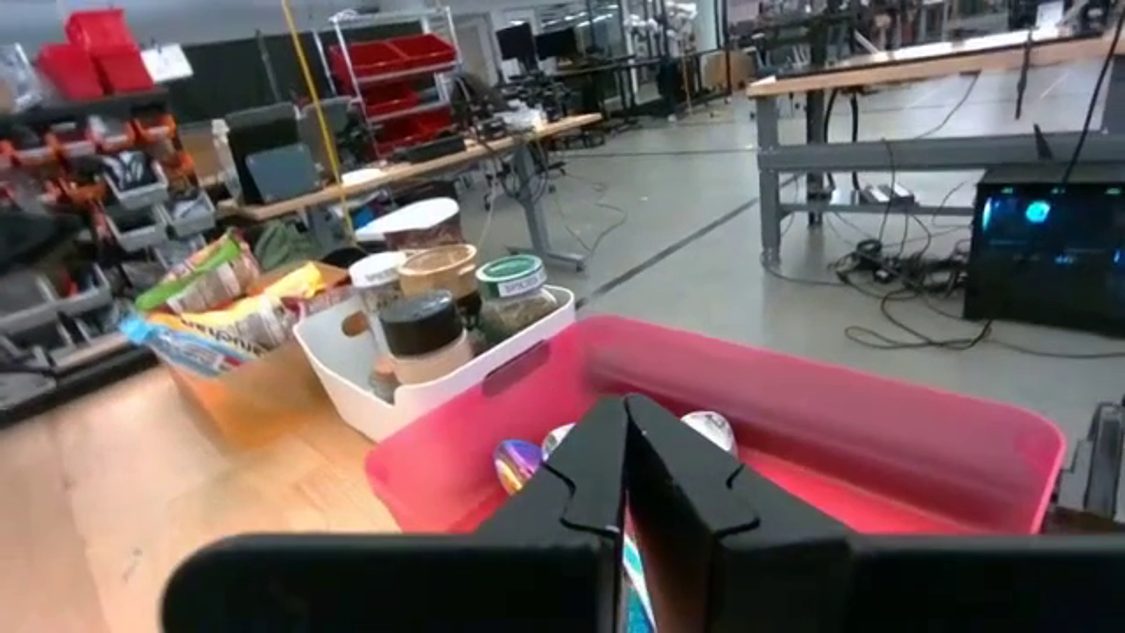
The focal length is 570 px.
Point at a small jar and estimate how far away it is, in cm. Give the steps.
Pixel: (517, 301)
Endpoints: (479, 308), (543, 283)
Apparent size = √((543 - 479)² + (308 - 283)²) = 69 px
Physical size ≈ 4.6 cm
Depth = focal length × physical size / apparent size = 570 × 4.6 / 69 = 38.0 cm
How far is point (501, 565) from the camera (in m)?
0.035
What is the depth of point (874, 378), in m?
0.276
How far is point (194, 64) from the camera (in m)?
4.489
